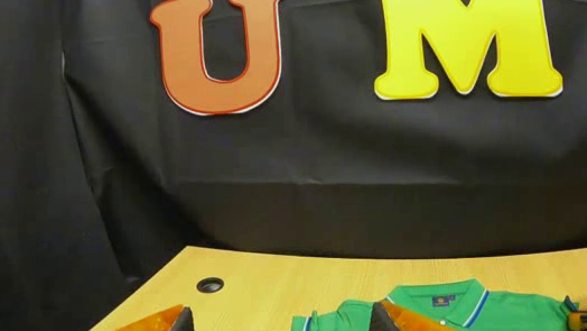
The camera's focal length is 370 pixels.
What's the depth of the surface at [149, 16] in this frame in cm? Leave out the unit. Answer: 66.1
What distance is the surface at [439, 46] from the camera at in cm? Leave out the unit. Answer: 53.4
Is it the case that the surface at [393, 3] lies farther from the camera than the surface at [183, 272]? Answer: no
